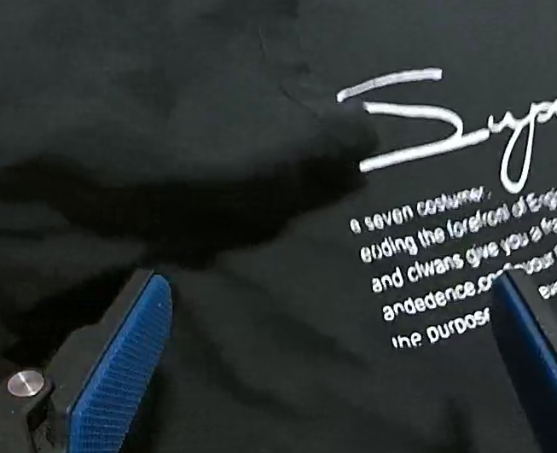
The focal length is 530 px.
Input: So how much further back is the spot at (367, 5) than the spot at (211, 156), then?
Output: ~3.0 in
Input: Is distance camera to the spot at (512, 148) smaller than 14 in? Write 1 for yes and 0 for no.
Output: 1
Input: Is the spot at (189, 287) less than 4.5 in from the camera? Write 1 for yes and 0 for no.
Output: 0
Input: Tell me if the spot at (179, 91) is nearer to the camera than 10 in. Write 1 for yes and 0 for no.
Output: 1
Input: What depth does the camera see the spot at (308, 30) at?
Output: ~7.7 in
Input: please estimate depth for the spot at (129, 255)
Output: ~5.2 in
